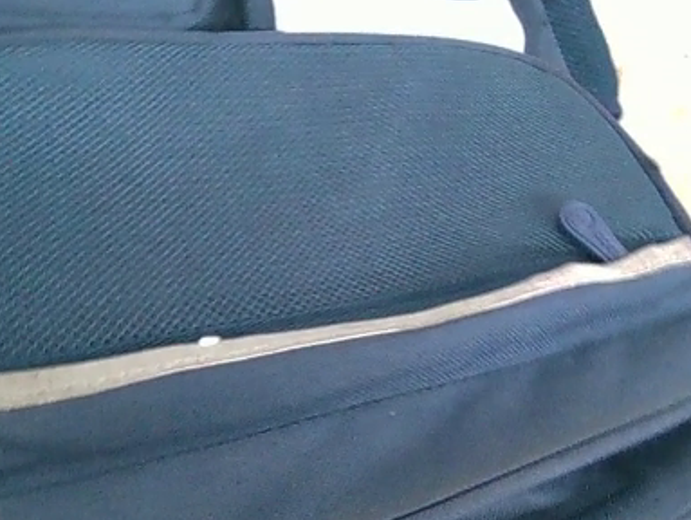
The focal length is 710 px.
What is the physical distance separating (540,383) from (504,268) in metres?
0.040

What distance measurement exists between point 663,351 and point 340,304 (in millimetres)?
105

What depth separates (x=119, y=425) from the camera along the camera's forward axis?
0.146 meters

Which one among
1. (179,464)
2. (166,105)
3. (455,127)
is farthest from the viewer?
(455,127)

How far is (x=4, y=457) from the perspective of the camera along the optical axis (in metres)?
0.137

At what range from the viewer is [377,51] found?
0.229m

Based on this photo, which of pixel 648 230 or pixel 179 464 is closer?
pixel 179 464

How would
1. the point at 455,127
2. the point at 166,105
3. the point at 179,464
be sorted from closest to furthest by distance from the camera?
the point at 179,464 → the point at 166,105 → the point at 455,127

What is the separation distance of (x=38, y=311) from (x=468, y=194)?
0.131m

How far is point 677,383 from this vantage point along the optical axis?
0.211 metres

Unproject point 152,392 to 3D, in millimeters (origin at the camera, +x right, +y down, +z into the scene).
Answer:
(-42, 29, 152)

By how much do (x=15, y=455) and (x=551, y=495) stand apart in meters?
0.135

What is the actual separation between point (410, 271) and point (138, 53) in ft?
0.307

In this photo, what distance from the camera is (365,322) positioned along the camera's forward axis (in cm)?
18.1

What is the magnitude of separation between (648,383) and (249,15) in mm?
171

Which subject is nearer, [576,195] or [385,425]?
[385,425]

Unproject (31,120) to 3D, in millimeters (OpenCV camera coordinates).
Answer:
(-74, -33, 170)

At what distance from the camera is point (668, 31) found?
0.513 meters

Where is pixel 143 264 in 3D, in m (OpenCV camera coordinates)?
(-0.048, 0.001, 0.167)

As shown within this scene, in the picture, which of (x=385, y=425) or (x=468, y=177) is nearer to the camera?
(x=385, y=425)

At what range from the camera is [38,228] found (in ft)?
0.525

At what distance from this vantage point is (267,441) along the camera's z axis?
6.23 inches

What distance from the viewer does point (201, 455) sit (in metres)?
0.152
